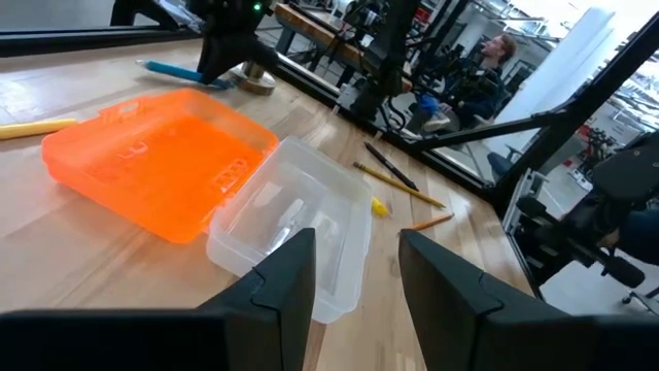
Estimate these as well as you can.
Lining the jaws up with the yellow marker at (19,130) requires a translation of 275mm to the left and 7mm up.
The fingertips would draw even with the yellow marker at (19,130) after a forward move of 181mm.
